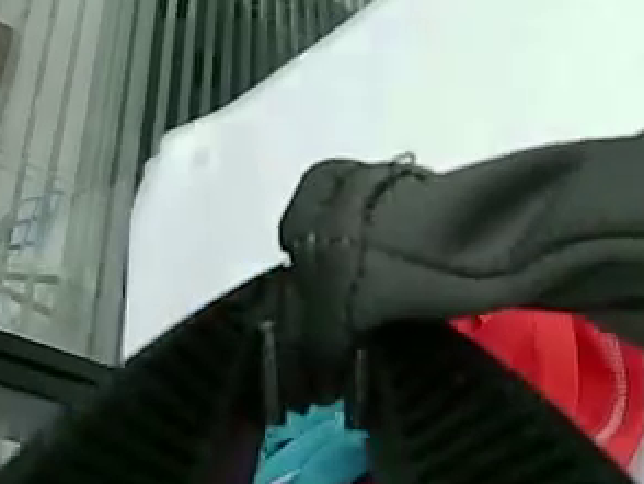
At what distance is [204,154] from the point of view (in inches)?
27.69

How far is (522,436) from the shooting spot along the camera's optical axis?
100mm

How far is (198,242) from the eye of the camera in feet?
2.185

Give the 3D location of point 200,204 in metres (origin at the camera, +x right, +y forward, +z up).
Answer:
(-0.083, 0.683, 0.026)

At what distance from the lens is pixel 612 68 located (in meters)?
0.466

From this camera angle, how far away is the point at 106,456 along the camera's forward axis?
99 millimetres

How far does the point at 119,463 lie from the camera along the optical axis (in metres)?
0.098

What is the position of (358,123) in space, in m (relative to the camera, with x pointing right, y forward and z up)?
(0.022, 0.592, 0.071)

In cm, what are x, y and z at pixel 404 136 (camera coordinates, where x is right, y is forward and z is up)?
(4.7, 55.7, 6.0)

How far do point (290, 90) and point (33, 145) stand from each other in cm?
27.1

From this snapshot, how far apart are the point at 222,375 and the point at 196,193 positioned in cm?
58.3

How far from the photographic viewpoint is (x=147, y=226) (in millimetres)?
721

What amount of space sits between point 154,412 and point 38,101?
0.781 m

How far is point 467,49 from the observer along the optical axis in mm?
545

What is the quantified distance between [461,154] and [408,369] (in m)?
0.413

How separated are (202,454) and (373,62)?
0.520 m

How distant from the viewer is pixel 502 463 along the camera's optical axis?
97 millimetres
